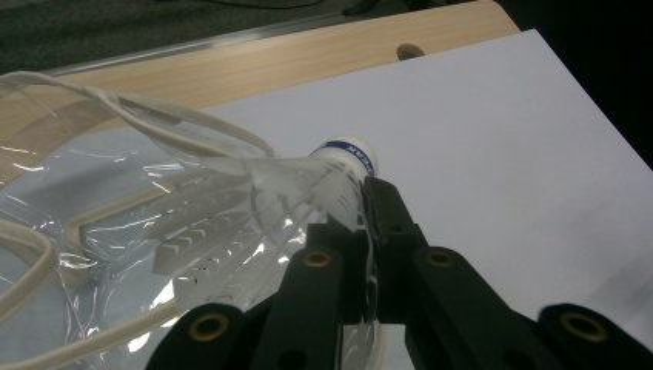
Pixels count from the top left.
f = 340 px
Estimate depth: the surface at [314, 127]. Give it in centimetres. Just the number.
40.7
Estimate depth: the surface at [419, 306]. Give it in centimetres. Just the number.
6.8
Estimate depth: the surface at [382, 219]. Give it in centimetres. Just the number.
8.4
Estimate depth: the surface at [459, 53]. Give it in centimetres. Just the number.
51.0
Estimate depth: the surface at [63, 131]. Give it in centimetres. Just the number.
26.3
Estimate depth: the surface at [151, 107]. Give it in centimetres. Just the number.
20.7
